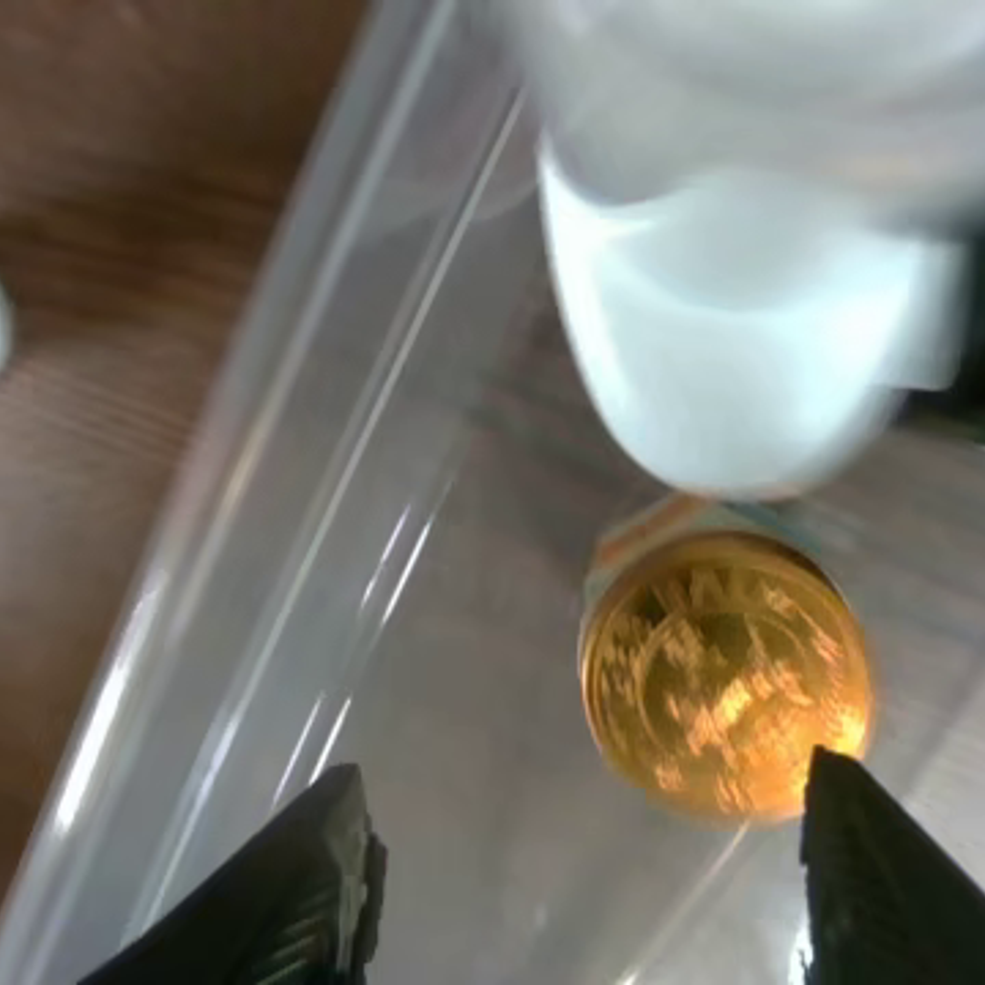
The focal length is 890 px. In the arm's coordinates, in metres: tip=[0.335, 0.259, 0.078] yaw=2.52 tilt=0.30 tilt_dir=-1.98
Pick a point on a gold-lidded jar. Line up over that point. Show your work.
Gold-lidded jar: at (726, 658)
Where the gripper would land: (564, 709)
Gap right in the picture ≈ 0.022 m
Gap up in the picture ≈ 0.009 m
Picture right, in the arm's axes = (cos(yaw), sin(yaw)) = (cos(2.52), sin(2.52)) = (-0.813, 0.582)
Picture up, in the arm's axes = (-sin(yaw), cos(yaw)) = (-0.582, -0.813)
Move = gap right × picture right + gap up × picture up = 0.022 × (-0.813, 0.582) + 0.009 × (-0.582, -0.813) = (-0.023, 0.005) m
New position = tip + move = (0.335, 0.259) + (-0.023, 0.005) = (0.312, 0.264) m
Length of the move = √((-0.023)² + 0.005²) = 0.024 m
Lined up before moving (within 0.02 m)? 0.024 ≥ 0.02, so no
